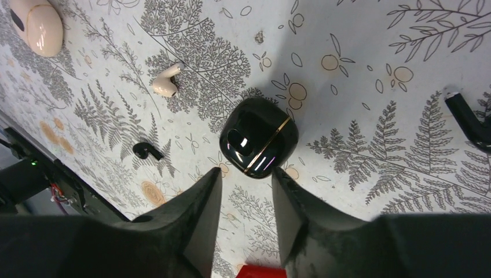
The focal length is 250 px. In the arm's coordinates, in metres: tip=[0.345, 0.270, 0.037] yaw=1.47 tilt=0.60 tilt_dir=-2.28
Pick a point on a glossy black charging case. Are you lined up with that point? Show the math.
Glossy black charging case: at (260, 132)
Where the gripper would land, going straight down: (249, 169)
Error right in the image ≈ 0.005 m
Error up in the image ≈ 0.025 m
Image right, in the arm's axes = (cos(yaw), sin(yaw)) = (cos(1.47), sin(1.47)) = (0.101, 0.995)
Image up, in the arm's axes = (-sin(yaw), cos(yaw)) = (-0.995, 0.101)
Move = error right × image right + error up × image up = 0.005 × (0.101, 0.995) + 0.025 × (-0.995, 0.101) = (-0.024, 0.008) m
Target = tip + move = (0.345, 0.270) + (-0.024, 0.008) = (0.321, 0.278) m
Length of the move = √((-0.024)² + 0.008²) = 0.025 m
Lined up (within 0.02 m)? 0.025 ≥ 0.02, so no
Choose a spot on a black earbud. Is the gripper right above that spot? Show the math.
Black earbud: at (143, 149)
Where the gripper would land, going straight down: (249, 169)
Error right in the image ≈ -0.130 m
Error up in the image ≈ -0.038 m, after correcting for the viewing angle (in raw pixels, the point is above the landing spot)
Image right, in the arm's axes = (cos(yaw), sin(yaw)) = (cos(1.47), sin(1.47)) = (0.101, 0.995)
Image up, in the arm's axes = (-sin(yaw), cos(yaw)) = (-0.995, 0.101)
Move = error right × image right + error up × image up = -0.130 × (0.101, 0.995) + (-0.038) × (-0.995, 0.101) = (0.025, -0.133) m
Target = tip + move = (0.345, 0.270) + (0.025, -0.133) = (0.370, 0.137) m
Length of the move = √(0.025² + (-0.133)²) = 0.135 m
Lined up (within 0.02 m)? 0.135 ≥ 0.02, so no
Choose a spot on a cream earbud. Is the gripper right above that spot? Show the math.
Cream earbud: at (164, 88)
Where the gripper would land, going straight down: (249, 169)
Error right in the image ≈ -0.081 m
Error up in the image ≈ 0.032 m
Image right, in the arm's axes = (cos(yaw), sin(yaw)) = (cos(1.47), sin(1.47)) = (0.101, 0.995)
Image up, in the arm's axes = (-sin(yaw), cos(yaw)) = (-0.995, 0.101)
Move = error right × image right + error up × image up = -0.081 × (0.101, 0.995) + 0.032 × (-0.995, 0.101) = (-0.040, -0.077) m
Target = tip + move = (0.345, 0.270) + (-0.040, -0.077) = (0.305, 0.193) m
Length of the move = √((-0.040)² + (-0.077)²) = 0.087 m
Lined up (within 0.02 m)? 0.087 ≥ 0.02, so no
